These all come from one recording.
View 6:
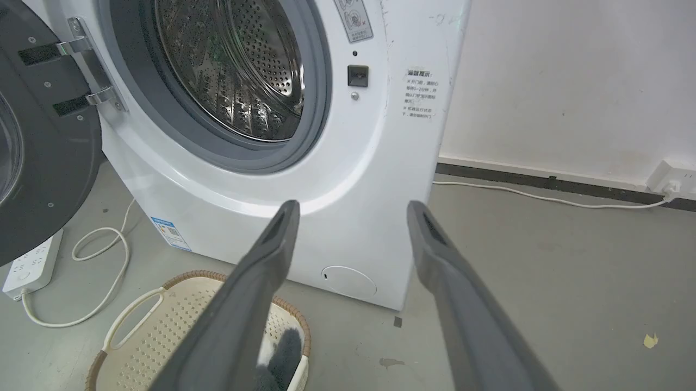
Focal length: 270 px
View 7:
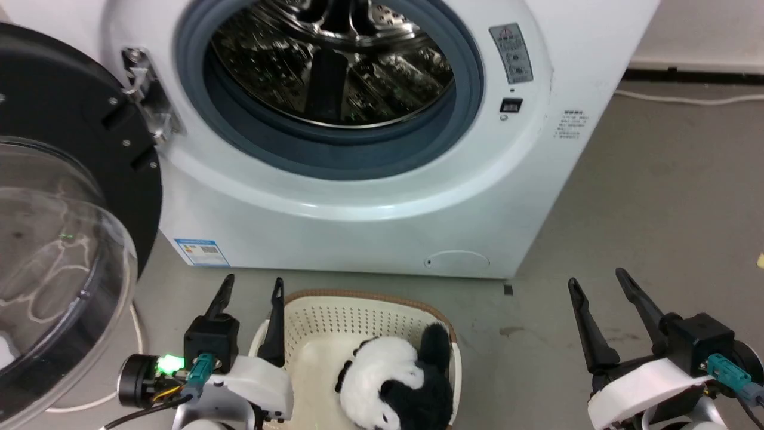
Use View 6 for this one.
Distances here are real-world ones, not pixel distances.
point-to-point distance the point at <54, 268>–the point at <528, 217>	1335 mm
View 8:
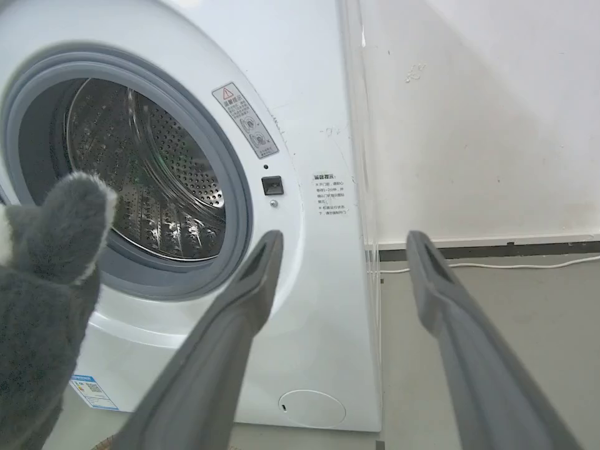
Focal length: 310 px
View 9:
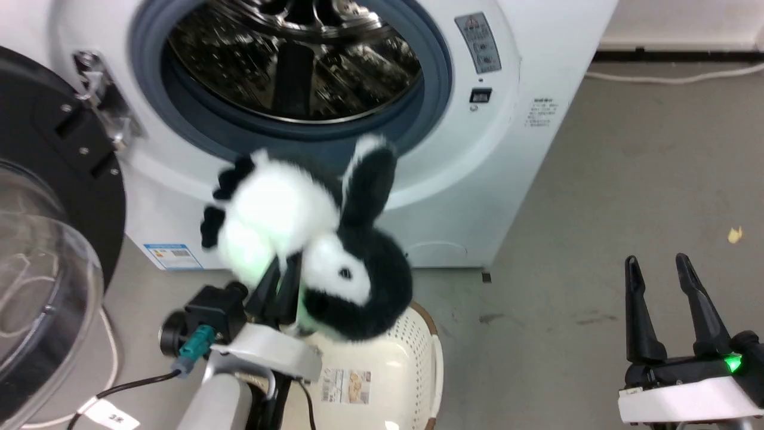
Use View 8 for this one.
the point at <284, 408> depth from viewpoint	532 mm
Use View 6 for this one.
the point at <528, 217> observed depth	758 mm
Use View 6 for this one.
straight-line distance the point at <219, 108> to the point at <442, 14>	458 mm
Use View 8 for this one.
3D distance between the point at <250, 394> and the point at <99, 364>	286 mm
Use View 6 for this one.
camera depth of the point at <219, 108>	530 mm
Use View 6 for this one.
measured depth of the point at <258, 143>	492 mm
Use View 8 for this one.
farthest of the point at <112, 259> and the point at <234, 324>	The point at <112, 259>
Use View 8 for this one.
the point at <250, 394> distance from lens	527 mm
